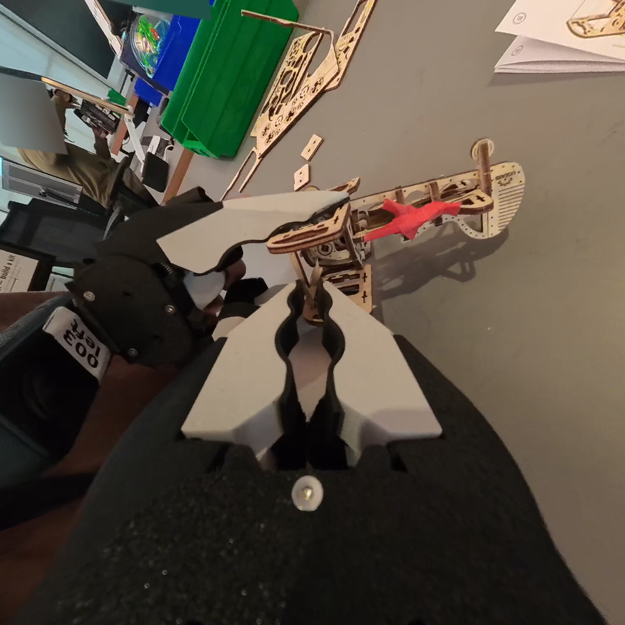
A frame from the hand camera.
i need the depth for the spot at pixel (467, 275)
Measure in cm. Round it.
18 cm
Which of the model at pixel (439, 202) or the cut-out wooden sheet at pixel (304, 77) is the shorter distance from the camera?
the model
Checking: how far is the green bin at pixel (230, 74) from my camera right now? Measure in cm. Round it.
44 cm
How do the spot at pixel (146, 150) and the spot at pixel (566, 214) compare, which is closer to the camera?
the spot at pixel (566, 214)
which one is more distant the spot at pixel (570, 8) or the spot at pixel (113, 84)
the spot at pixel (113, 84)
